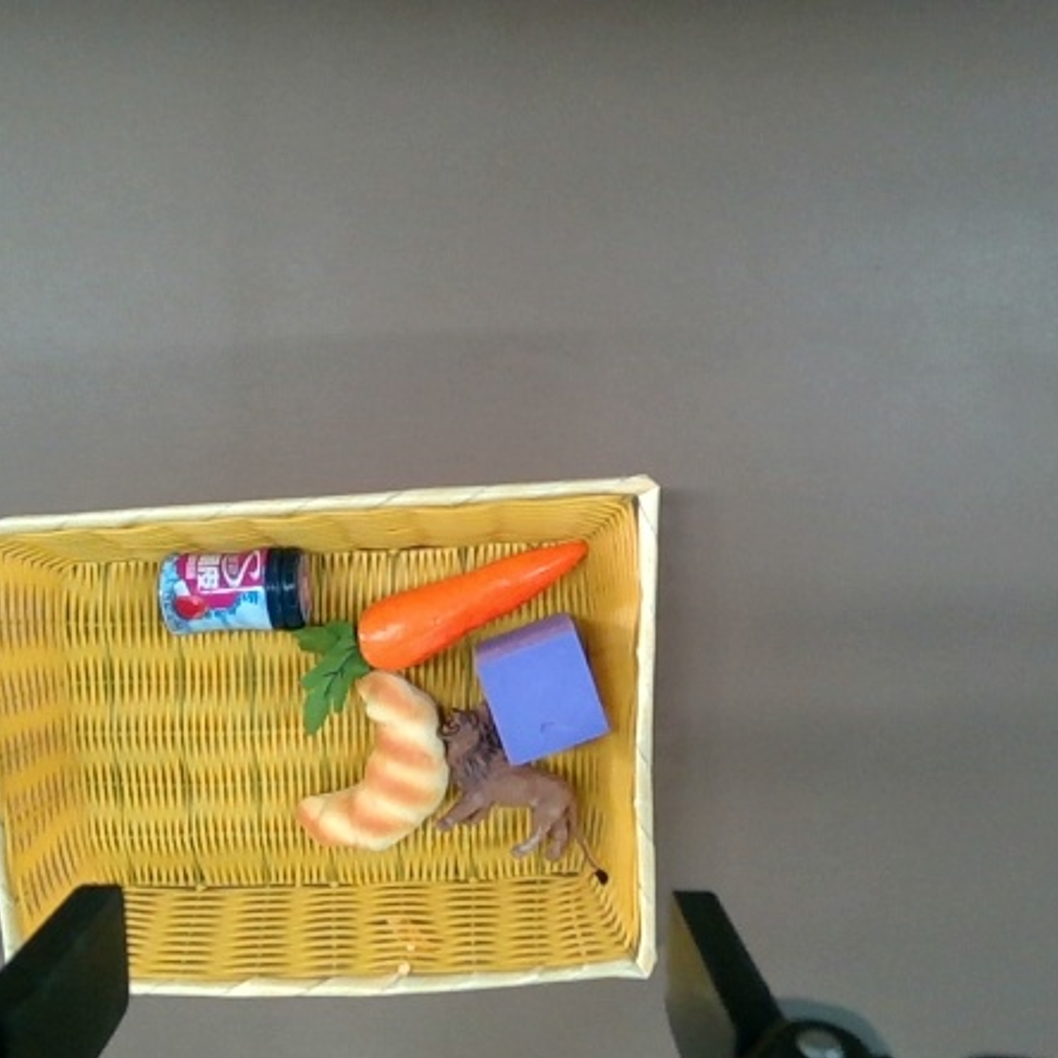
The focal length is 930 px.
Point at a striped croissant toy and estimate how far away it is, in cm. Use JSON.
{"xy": [401, 787], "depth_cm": 54.7}
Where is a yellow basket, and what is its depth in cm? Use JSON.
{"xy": [146, 761], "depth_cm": 58.4}
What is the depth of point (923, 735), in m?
0.572
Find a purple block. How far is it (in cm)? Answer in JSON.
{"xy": [534, 668], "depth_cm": 50.6}
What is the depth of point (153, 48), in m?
0.514
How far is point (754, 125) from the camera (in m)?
0.516
